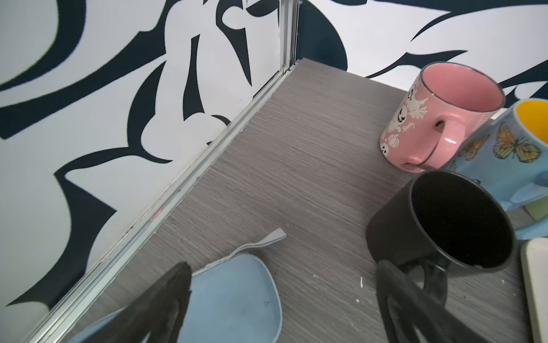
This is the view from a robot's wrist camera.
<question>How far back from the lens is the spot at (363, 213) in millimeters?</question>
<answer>258 mm.</answer>
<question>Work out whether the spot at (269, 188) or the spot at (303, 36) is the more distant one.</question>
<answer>The spot at (303, 36).</answer>
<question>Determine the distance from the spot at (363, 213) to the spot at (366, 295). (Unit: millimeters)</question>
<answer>88 mm.</answer>
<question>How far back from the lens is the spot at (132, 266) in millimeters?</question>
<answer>218 mm.</answer>
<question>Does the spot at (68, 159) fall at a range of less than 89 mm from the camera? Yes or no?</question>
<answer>No.</answer>
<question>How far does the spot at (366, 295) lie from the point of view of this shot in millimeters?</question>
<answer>208 mm.</answer>
